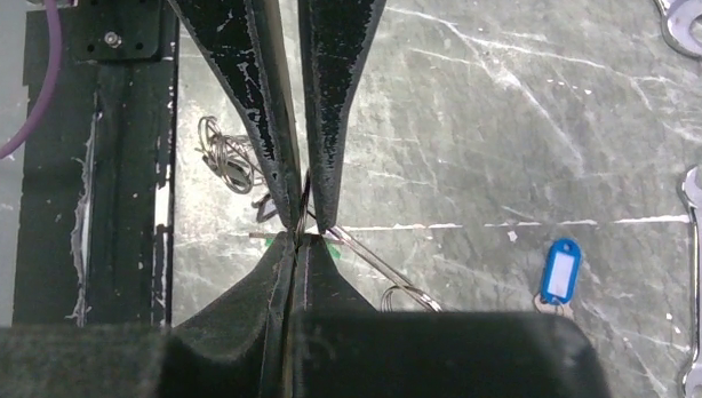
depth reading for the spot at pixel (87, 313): 0.36 metres
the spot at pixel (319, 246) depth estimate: 0.13 metres
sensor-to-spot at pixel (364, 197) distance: 0.38 metres
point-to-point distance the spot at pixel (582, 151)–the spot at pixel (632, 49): 0.09 metres
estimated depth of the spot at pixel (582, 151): 0.38 metres
